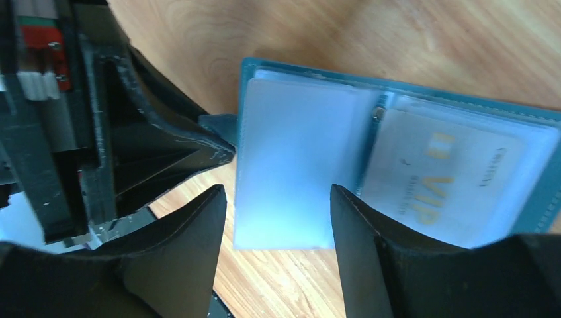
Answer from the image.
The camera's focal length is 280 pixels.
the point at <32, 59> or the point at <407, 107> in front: point at <32, 59>
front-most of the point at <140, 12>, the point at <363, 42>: point at <363, 42>
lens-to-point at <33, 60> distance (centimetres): 7
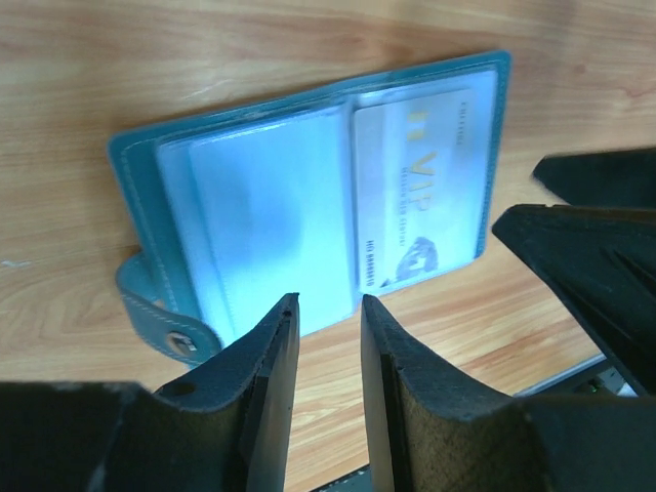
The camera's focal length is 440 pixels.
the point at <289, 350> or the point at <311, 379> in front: point at <289, 350>
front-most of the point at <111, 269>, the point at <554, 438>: point at <554, 438>
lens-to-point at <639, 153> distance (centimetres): 17
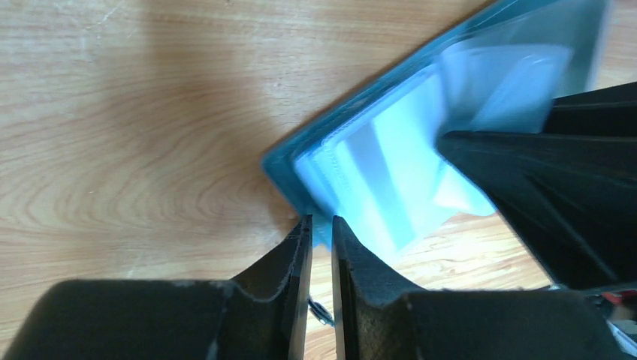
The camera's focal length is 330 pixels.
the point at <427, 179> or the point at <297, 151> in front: point at <297, 151>
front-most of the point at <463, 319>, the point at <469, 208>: point at <463, 319>
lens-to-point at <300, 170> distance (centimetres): 14
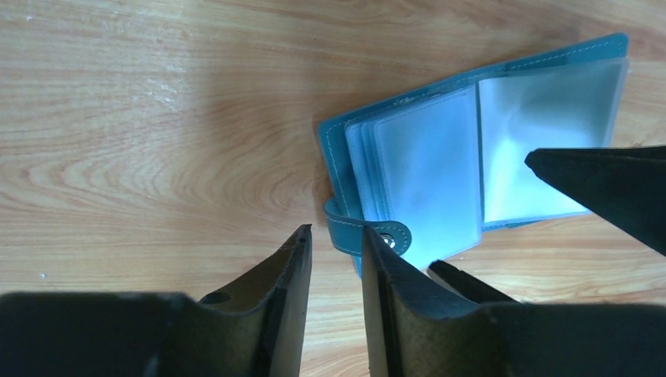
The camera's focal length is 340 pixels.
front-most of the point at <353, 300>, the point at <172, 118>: point at <172, 118>
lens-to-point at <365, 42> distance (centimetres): 15
